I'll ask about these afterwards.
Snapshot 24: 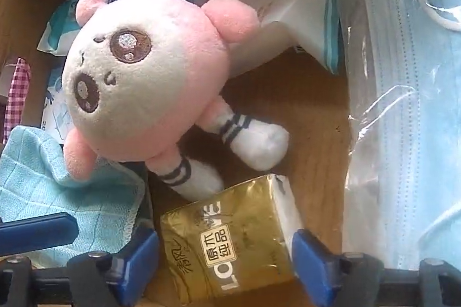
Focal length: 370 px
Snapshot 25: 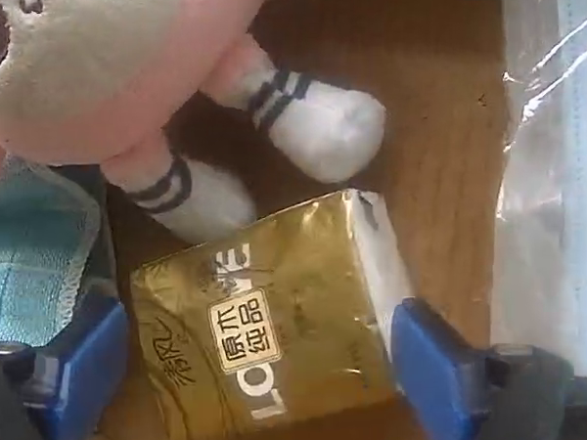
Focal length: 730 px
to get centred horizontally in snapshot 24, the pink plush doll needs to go right.
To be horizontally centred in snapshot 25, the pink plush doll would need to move right.
